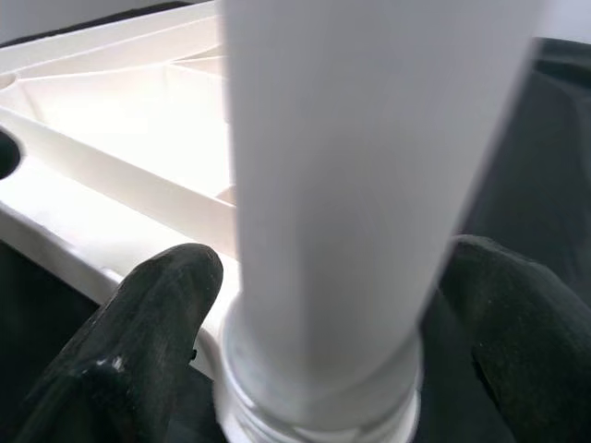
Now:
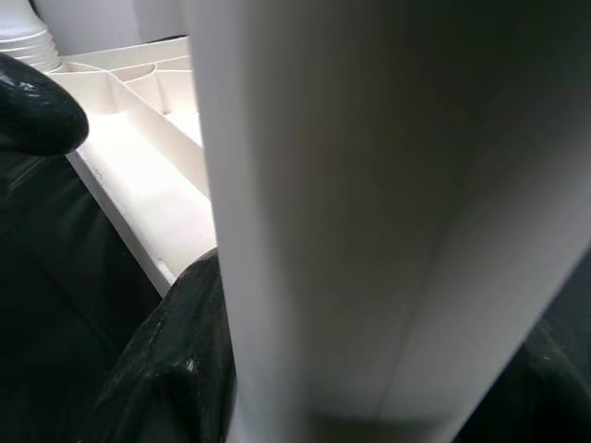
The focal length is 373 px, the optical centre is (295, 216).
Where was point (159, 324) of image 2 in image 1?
on the gripper
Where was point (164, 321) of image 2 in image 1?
on the gripper
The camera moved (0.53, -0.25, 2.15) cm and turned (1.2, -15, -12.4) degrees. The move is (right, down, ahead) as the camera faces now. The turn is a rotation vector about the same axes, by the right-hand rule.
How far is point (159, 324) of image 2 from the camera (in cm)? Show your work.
In image 1: it moves with the camera, so can't triangulate
Depth by eye ≈ 6.1 cm
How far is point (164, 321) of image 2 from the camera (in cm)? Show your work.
In image 1: it moves with the camera, so can't triangulate
Depth by eye ≈ 6.2 cm
